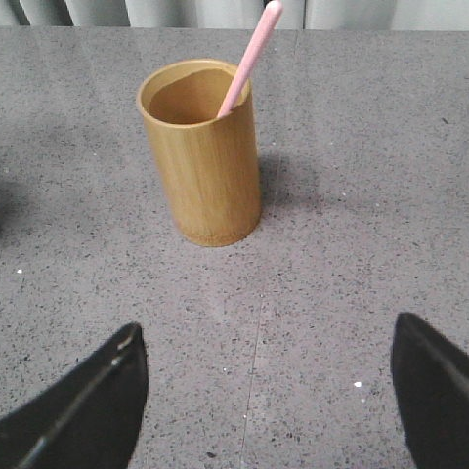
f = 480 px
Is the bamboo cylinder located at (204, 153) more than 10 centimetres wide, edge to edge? No.
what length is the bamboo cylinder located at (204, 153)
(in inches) Around 5.8 inches long.
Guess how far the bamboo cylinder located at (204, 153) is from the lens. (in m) Approximately 0.325 metres.
